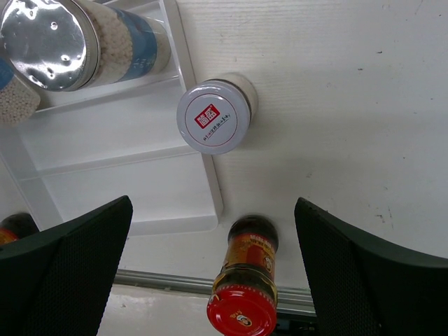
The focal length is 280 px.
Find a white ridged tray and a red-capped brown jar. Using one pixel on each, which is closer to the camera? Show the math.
White ridged tray: at (101, 143), depth ≈ 35.8 cm
Red-capped brown jar: at (241, 307), depth ≈ 24.8 cm
Compare the depths: 24.8 < 35.8
Answer: red-capped brown jar
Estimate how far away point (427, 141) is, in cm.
28.9
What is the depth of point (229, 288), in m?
0.249
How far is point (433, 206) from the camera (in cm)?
31.4
